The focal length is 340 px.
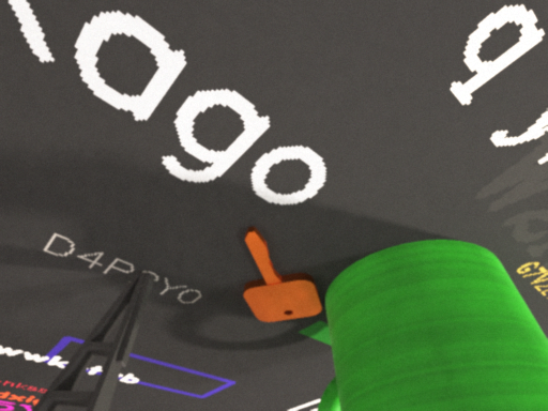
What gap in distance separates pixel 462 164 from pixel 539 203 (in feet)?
0.11

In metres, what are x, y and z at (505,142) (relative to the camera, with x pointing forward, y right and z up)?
(0.090, 0.060, 0.016)

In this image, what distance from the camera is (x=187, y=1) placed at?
0.07m

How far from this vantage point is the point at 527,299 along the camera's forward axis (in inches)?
5.74

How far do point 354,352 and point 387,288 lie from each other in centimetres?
2.3

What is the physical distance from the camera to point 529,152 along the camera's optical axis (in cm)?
9.2

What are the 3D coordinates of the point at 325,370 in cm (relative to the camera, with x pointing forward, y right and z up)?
(19.7, 3.0, -9.5)

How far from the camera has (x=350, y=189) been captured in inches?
3.93

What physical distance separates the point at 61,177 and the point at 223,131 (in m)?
0.05

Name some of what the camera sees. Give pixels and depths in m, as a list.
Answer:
- key (278, 288): 0.129 m

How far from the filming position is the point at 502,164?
0.310ft

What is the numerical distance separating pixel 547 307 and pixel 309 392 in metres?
0.14

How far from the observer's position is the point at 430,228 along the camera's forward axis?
0.369ft

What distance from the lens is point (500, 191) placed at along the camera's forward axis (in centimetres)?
10.2

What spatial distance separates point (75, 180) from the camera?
9.5 cm
